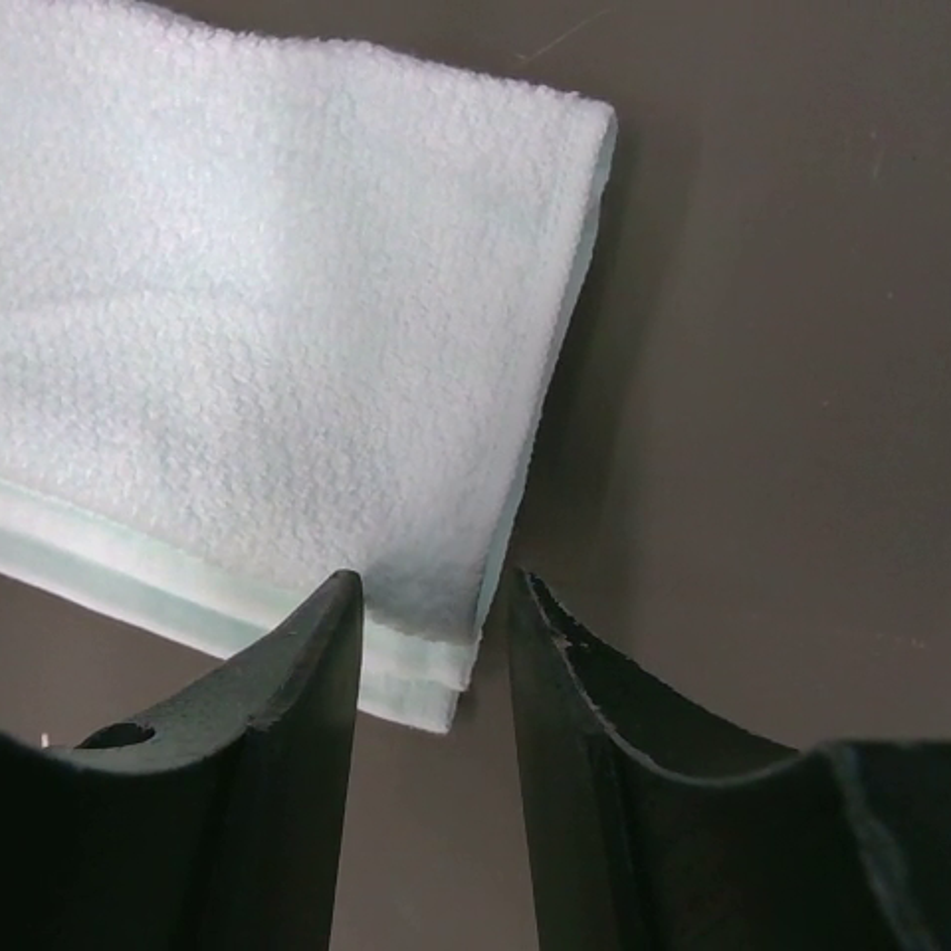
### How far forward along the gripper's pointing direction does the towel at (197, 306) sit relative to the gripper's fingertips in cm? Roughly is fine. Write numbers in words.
Six centimetres.

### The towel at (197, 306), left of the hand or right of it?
Left.

